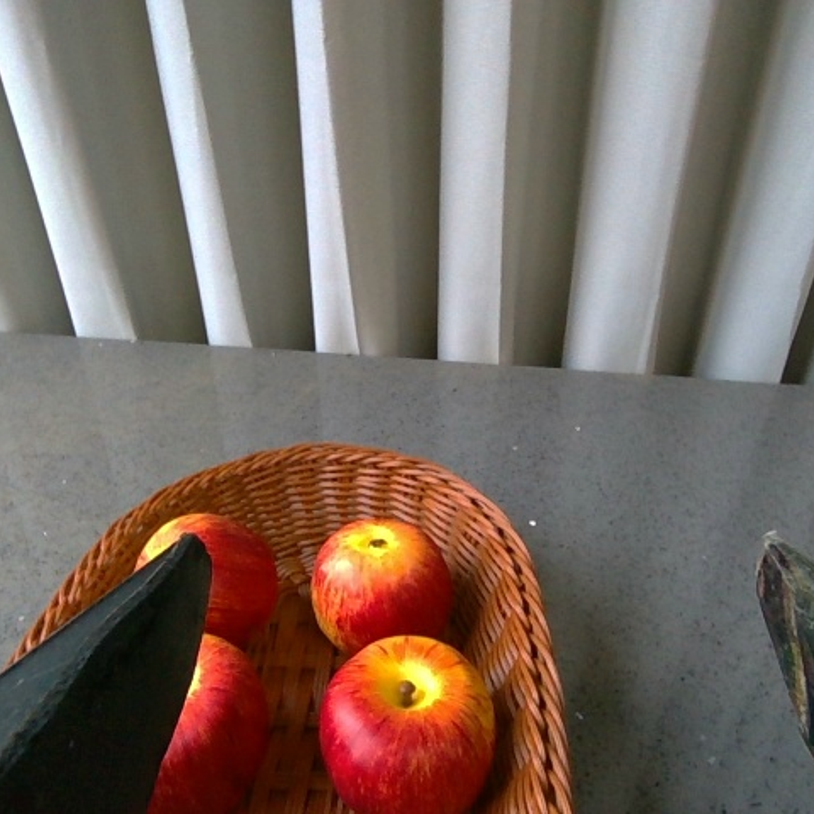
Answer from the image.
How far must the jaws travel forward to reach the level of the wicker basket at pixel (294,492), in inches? 10.6 in ahead.
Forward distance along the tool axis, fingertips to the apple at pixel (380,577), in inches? About 6.5 in, forward only.
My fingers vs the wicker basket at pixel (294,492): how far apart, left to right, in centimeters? Best guess: 8.5 cm left.
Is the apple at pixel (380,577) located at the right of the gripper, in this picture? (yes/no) no
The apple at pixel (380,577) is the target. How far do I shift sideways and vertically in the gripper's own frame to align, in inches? Go 1.0 in left and 6.3 in down.
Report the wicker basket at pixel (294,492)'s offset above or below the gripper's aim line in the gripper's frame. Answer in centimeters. Shift 18.6 cm down.
